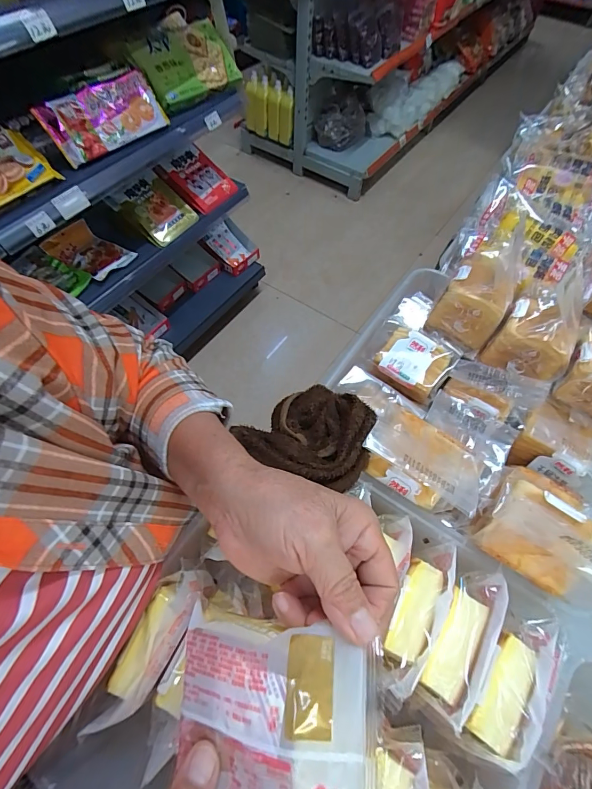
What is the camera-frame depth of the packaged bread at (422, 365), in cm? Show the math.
Edge pixels: (387, 339), (443, 379)
Physical span parallel to the image plane ~ 7.4 cm
Apparent span = sqrt((443 - 387)**2 + (379 - 339)**2) = 69 px
Focal length ~ 380 px
Depth = focal length * physical span / apparent span = 380 * 7.4 / 69 = 40.8 cm
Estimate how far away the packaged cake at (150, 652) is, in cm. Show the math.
Edge pixels: (195, 567), (105, 728)
Physical span parallel to the image plane ~ 13.1 cm
Apparent span = sqrt((195 - 105)**2 + (728 - 567)**2) = 184 px
Depth = focal length * physical span / apparent span = 380 * 13.1 / 184 = 27.1 cm
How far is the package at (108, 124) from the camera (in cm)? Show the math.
Edge pixels: (51, 139), (152, 91)
Physical span parallel to the image plane ~ 18.8 cm
Apparent span = sqrt((152 - 51)**2 + (139 - 91)**2) = 112 px
Depth = focal length * physical span / apparent span = 380 * 18.8 / 112 = 63.8 cm
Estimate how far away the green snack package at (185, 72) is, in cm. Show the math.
Edge pixels: (147, 80), (223, 42)
Physical span parallel to the image plane ~ 15.4 cm
Apparent span = sqrt((223 - 147)**2 + (80 - 42)**2) = 85 px
Depth = focal length * physical span / apparent span = 380 * 15.4 / 85 = 68.8 cm
